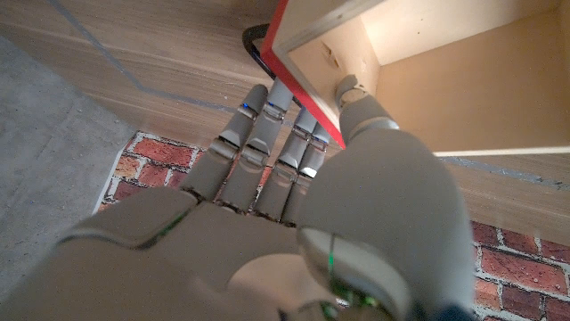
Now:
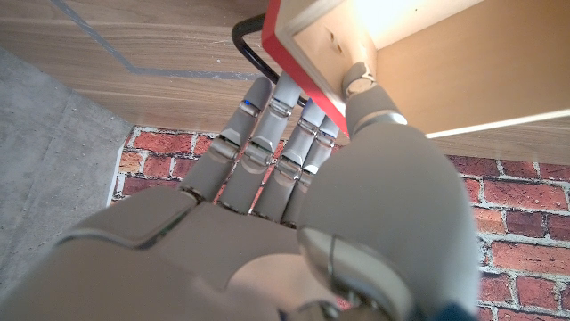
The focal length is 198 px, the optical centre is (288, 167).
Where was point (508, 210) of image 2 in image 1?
[504, 285]
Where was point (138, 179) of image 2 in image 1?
[132, 185]
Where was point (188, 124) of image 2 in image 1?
[190, 139]
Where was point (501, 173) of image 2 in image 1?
[501, 243]
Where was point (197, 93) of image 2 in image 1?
[202, 118]
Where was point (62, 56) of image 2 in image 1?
[75, 65]
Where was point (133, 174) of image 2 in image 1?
[127, 179]
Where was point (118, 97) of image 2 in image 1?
[125, 106]
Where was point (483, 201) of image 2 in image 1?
[479, 271]
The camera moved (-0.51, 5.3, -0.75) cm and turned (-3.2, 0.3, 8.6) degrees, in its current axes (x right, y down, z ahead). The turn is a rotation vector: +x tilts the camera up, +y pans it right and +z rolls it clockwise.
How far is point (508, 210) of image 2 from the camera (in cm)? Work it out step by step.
Match in image 1: (504, 285)
Lens distortion: small, but non-square pixels can throw off triangulation
Depth by eye ~ 49.4 cm
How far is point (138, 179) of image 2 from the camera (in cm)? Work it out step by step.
Match in image 1: (132, 185)
Lens distortion: small
Without the rotation = (132, 185) rotated by (3.2, -0.3, -8.6) degrees = (135, 197)
Shift in y = 197 - 179 = 18 px
Pixels from centre = 197 - 167 = 30 px
Depth = (focal length * move down - pixels from centre * move ahead) / shift = (198 * 5.3 - 30 * (-0.75)) / 18 = (1049.4 - (-22.5)) / 18 = 1071.9 / 18 = 59.6 cm
